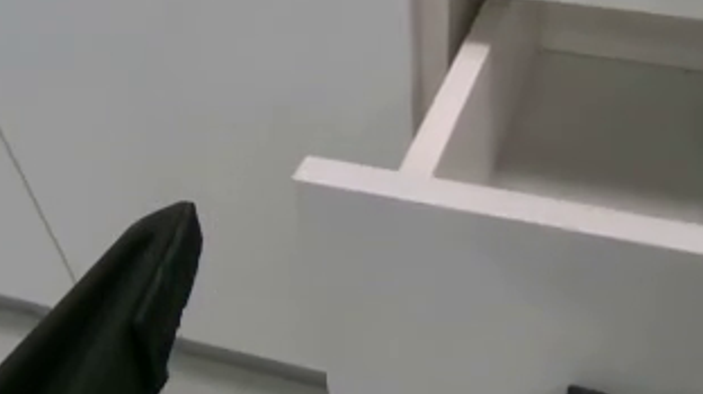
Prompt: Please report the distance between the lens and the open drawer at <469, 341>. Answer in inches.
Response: 13.0 inches

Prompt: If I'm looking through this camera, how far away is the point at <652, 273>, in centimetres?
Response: 27.0 centimetres

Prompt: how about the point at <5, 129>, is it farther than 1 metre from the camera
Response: no

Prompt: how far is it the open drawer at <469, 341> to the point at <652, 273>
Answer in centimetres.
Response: 9.3 centimetres

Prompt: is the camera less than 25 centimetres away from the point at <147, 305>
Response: yes

